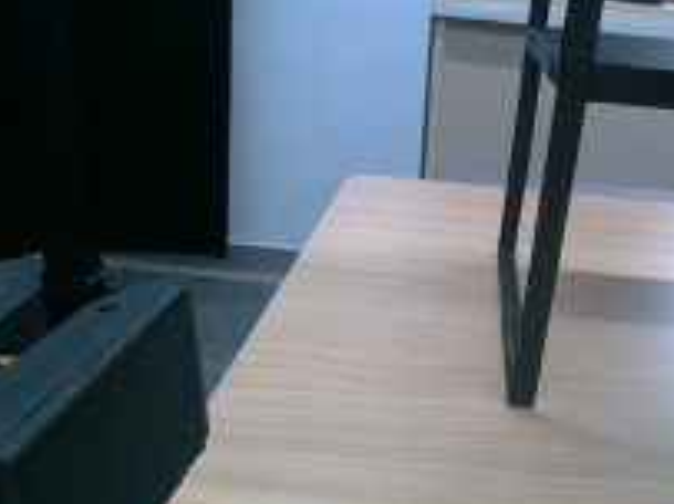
If you measured from the camera, how much farther would the spot at pixel (479, 130) be than the spot at pixel (406, 333)?
1: 9.17 meters 2: 1.28 meters 3: 4.75 meters 4: 2.46 meters

2: 1.28 meters

If you measured from the camera, how much farther would the spot at pixel (18, 64) be than the spot at pixel (486, 336)?
1: 1.05 meters 2: 3.01 meters 3: 1.78 meters 4: 5.10 meters

1: 1.05 meters

If you measured from the camera, how much farther would the spot at pixel (28, 147) be than the black shelf leg @ (536, 260)?
1: 0.79 meters 2: 1.27 meters

2: 1.27 meters

distance camera the spot at pixel (479, 164)
1: 1.19 meters 2: 1.70 meters

2: 1.70 meters

